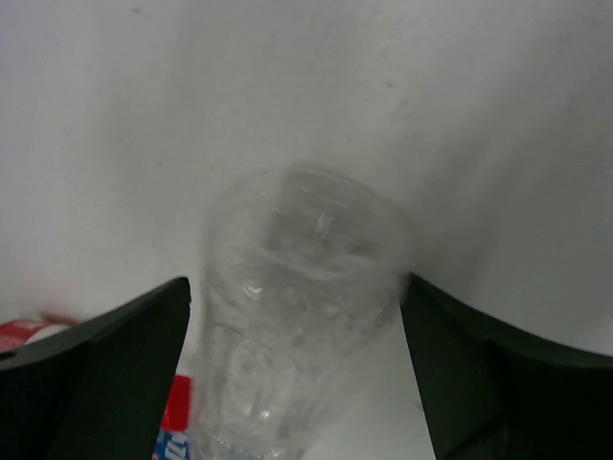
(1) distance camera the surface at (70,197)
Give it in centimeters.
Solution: 22.1cm.
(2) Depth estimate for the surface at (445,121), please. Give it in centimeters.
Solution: 11.2cm.
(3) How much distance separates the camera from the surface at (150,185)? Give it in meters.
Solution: 0.185m.
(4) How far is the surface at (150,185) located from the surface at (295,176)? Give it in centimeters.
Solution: 8.2cm.
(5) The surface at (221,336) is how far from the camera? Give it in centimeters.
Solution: 21.3cm.
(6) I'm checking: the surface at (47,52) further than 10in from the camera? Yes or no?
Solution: No.
